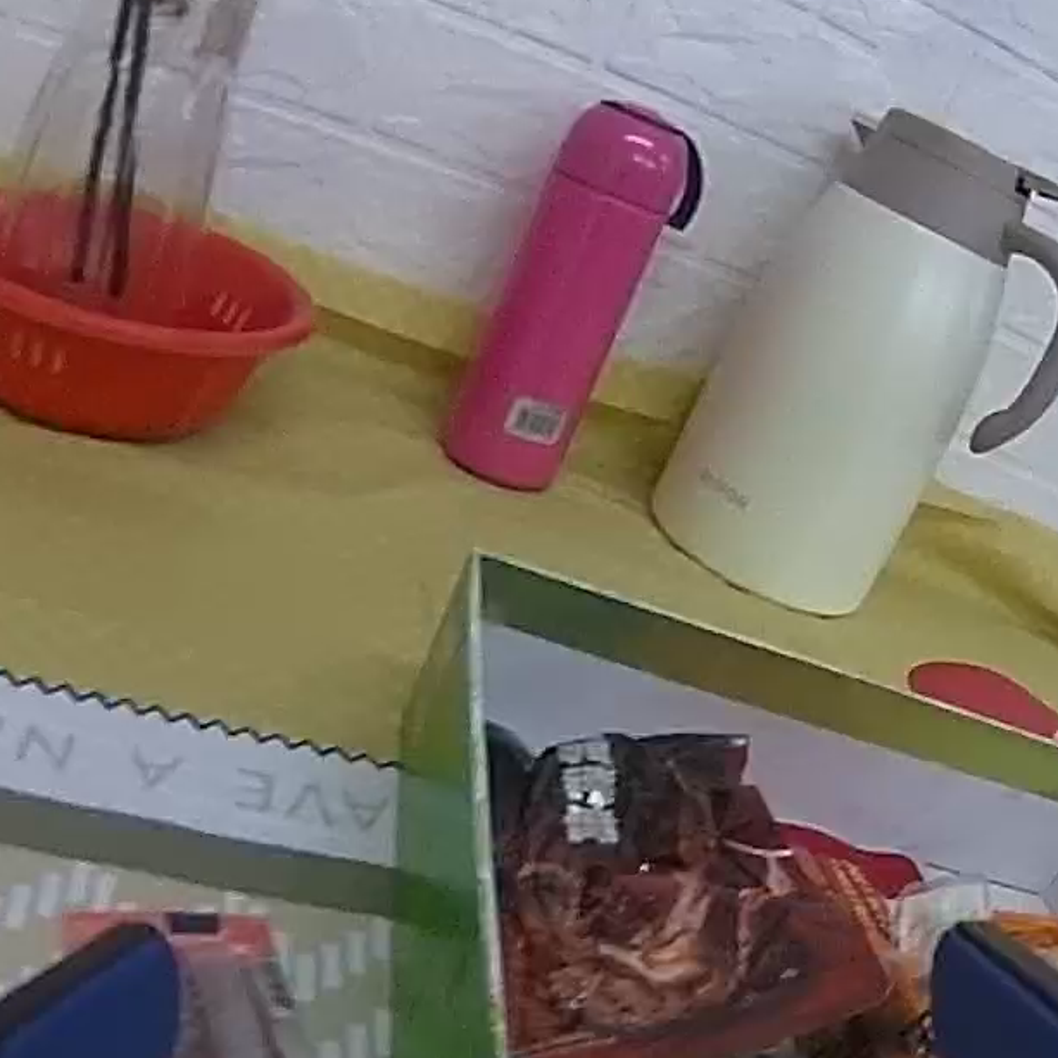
[request] Reading the objects left to right like words in a sentence, does the cream thermal jug at pixel (832, 399) come before or after the pink flask at pixel (630, 173)?
[reply] after
[request] To tow the red basket at pixel (142, 368) further from the centre of the photo, which side of it should the rope be tied to, left or right?
[reply] left
[request] If the goal is to get the cream thermal jug at pixel (832, 399) nearer the photo's vertical midline, should I tap its left or right side?
[reply] right
